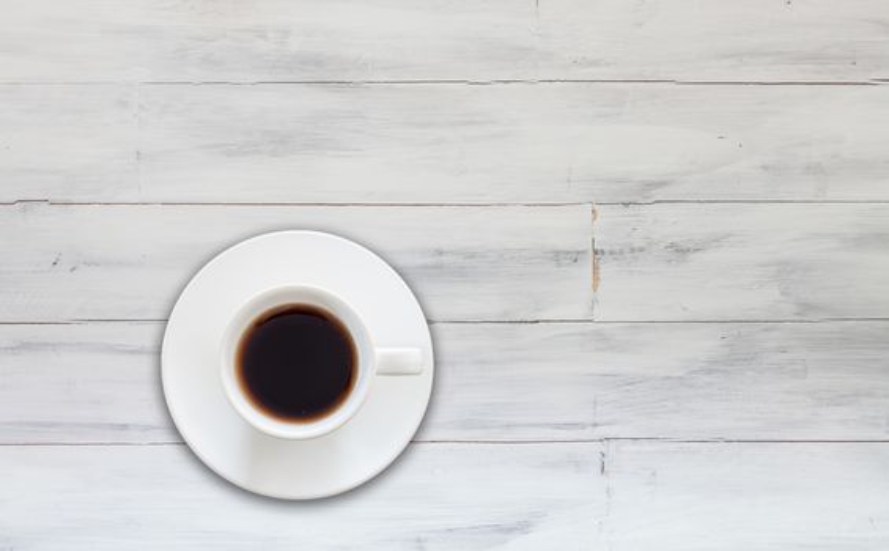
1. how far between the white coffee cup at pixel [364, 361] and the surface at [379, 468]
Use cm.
The distance is about 6.7 cm.
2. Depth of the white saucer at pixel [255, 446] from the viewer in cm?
Somewhere near 84.2 cm.
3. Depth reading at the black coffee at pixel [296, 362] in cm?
I'd say 83.9 cm.
